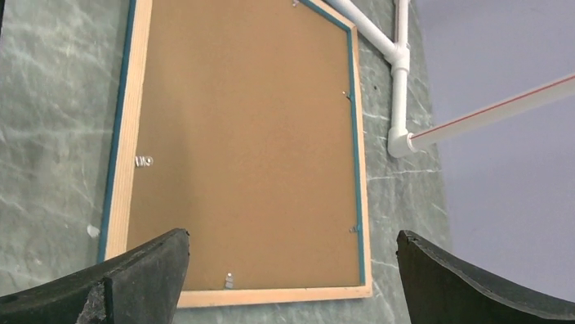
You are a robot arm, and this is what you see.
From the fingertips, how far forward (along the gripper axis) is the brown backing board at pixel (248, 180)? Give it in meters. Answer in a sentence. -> Projected onto the approach axis, the distance from the fingertips to the brown backing board at pixel (248, 180) comes to 0.189 meters.
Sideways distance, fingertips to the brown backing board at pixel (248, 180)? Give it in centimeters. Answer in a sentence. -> The lateral move that lines the hand up with the brown backing board at pixel (248, 180) is 5.8 centimeters to the left.
